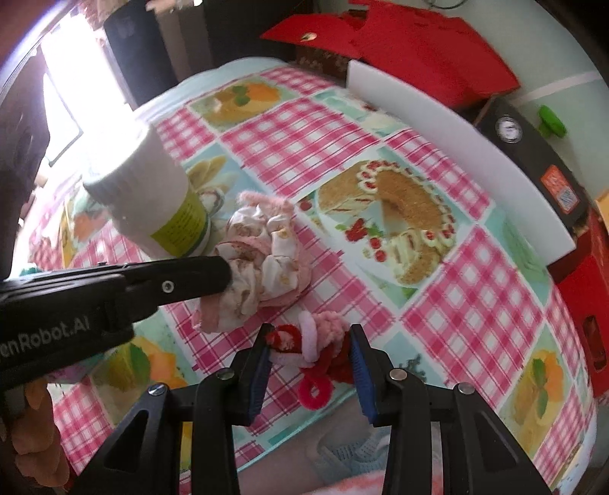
Q1. If I'm looking through this camera, how far away is point (171, 322), in centimeters?
A1. Around 14.7 centimetres.

Q2. Depth order question: does point (419, 200) come after point (162, 273) going away from the camera?
A2. Yep.

Q3. Please compute the straight-line distance between point (455, 427) and point (419, 200). I need it in centimeters.
A3. Around 17.7 centimetres.

Q4. what's the real distance point (185, 198) to point (162, 273)
I need it in centimeters.
A4. Around 6.5 centimetres.

Q5. Kindly provide the distance between point (222, 115) and point (171, 322). I need it in centimeters.
A5. Around 24.1 centimetres.

Q6. Distance to point (359, 318) exceeds distance to point (185, 198) by how much, in centimeters?
A6. Around 2.4 centimetres.

Q7. What is the distance between the camera and point (222, 115), in centimeters?
A7. Around 22.8 centimetres.

